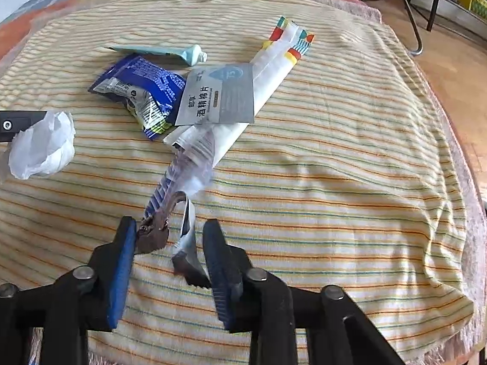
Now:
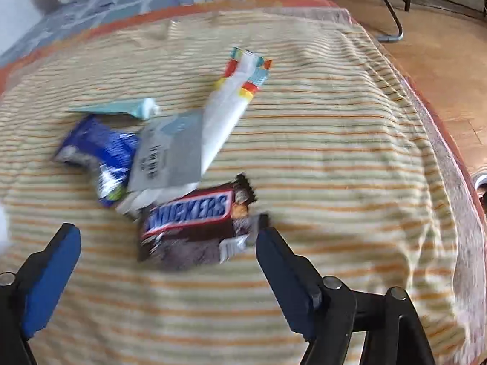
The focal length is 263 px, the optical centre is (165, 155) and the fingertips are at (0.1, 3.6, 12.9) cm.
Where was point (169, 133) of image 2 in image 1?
[219, 78]
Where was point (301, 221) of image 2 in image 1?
[341, 174]
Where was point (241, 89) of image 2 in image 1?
[287, 53]
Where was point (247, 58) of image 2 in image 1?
[292, 29]
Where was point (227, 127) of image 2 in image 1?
[273, 84]
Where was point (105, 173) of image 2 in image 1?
[152, 105]
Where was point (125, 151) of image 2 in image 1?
[171, 90]
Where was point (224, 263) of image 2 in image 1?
[271, 203]
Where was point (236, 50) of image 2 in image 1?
[282, 19]
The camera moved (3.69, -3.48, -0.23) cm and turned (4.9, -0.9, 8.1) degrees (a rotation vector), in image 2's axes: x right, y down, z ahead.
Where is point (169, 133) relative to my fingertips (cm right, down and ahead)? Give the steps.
Match in image 1: (219, 78)
Lens distortion: small
Without the rotation = (219, 78) rotated by (-4.9, 0.9, -8.1) degrees = (212, 95)
Disparity in x = 212 - 169 = 43 px
Pixels from centre = 212 - 165 = 47 px
Depth = (focal length * move right - pixels from centre * move ahead) / disparity = (263 * 3.69 - 47 * (-0.23)) / 43 = (970.47 - (-10.81)) / 43 = 981.28 / 43 = 22.8 cm
Right of the camera = (x - centre x) * depth / focal length = (169 - 165) * 22.8 / 263 = 0.3 cm
Down from the camera = (y - centre y) * depth / focal length = (133 - 155) * 22.8 / 263 = -1.9 cm
From the fingertips = (right, down, depth) - fingertips = (0.3, -1.9, 22.8) - (0.1, 3.6, 12.9) = (0.2, -5.5, 9.9) cm
Between the fingers? no
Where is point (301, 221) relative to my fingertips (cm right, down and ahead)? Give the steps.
Match in image 1: (341, 174)
Lens distortion: too large to triangulate
Depth ≈ 15.3 cm
Right of the camera ≈ 8.9 cm
Down from the camera ≈ 4.3 cm
From the fingertips = (right, down, depth) - fingertips = (8.9, 4.3, 15.3) - (0.1, 3.6, 12.9) = (8.8, 0.7, 2.4) cm
Between the fingers? no
